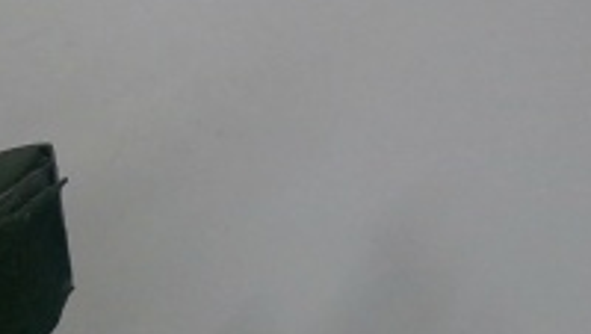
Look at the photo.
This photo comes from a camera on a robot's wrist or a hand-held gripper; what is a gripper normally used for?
Grasping and holding objects

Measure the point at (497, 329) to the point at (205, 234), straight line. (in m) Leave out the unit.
0.074

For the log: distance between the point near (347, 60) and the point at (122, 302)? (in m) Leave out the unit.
0.103

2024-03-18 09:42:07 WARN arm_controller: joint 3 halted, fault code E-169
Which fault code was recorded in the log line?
E-169

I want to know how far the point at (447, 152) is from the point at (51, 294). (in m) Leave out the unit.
0.124

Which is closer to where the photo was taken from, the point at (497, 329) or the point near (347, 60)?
point at (497, 329)

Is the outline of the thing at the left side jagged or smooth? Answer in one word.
Jagged

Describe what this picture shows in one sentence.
A dark object with a ragged edge pokes in from the left side against a plain, empty grey background.

